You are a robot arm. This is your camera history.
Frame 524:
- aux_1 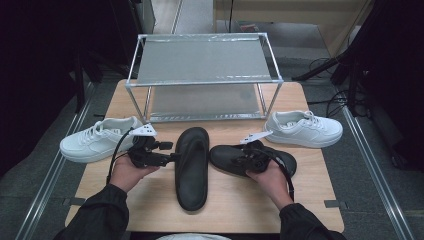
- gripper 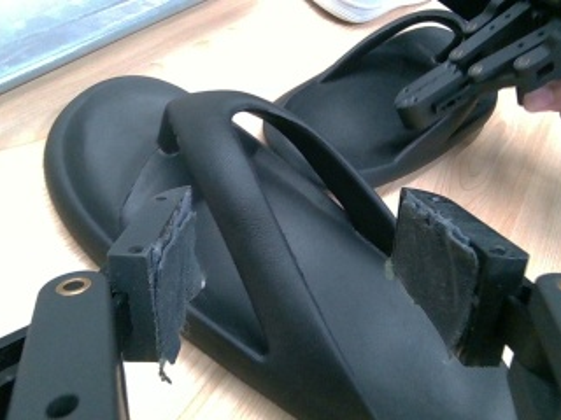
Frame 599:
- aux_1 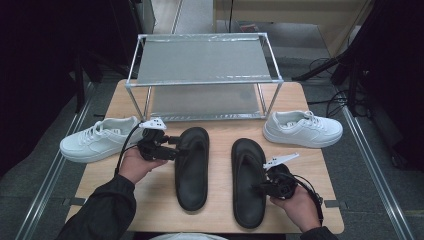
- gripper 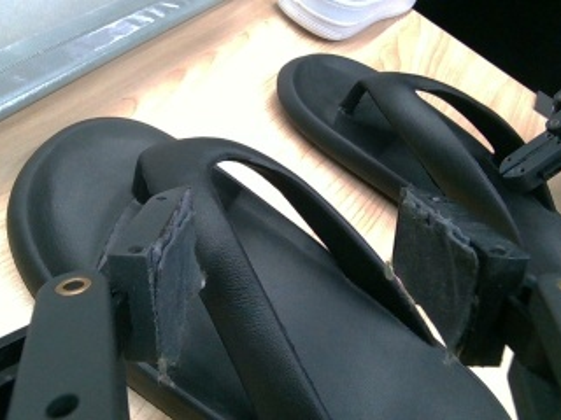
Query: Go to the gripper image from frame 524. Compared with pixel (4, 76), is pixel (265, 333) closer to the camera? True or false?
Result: true
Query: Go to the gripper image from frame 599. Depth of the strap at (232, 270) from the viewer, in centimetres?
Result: The camera is 14.4cm from the strap at (232, 270).
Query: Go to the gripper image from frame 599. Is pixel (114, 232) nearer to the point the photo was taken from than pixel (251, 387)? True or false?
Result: false
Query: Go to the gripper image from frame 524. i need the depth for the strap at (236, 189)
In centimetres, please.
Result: Depth: 15.7cm.
